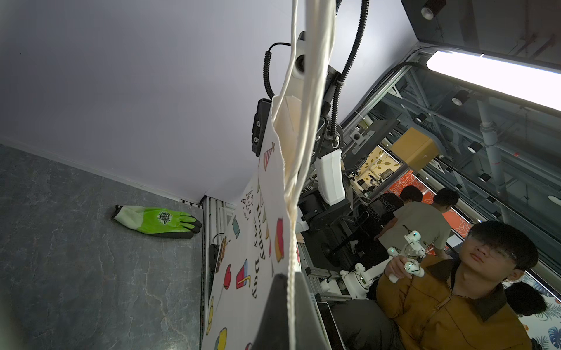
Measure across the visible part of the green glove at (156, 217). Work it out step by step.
Physical size ~ 8.1 cm
Edges: (155, 235), (158, 208)
Size in pixels = sqrt((158 - 155)**2 + (235 - 208)**2) = 27 px
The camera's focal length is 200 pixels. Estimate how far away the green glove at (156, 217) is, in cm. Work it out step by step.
Distance = focal length * physical size / size in pixels = 200 * 8.1 / 27 = 60.0 cm
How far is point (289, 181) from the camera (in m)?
0.101
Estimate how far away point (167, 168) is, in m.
0.663
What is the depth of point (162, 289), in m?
0.485
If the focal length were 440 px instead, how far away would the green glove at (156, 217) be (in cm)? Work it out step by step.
Distance = focal length * physical size / size in pixels = 440 * 8.1 / 27 = 132.0 cm
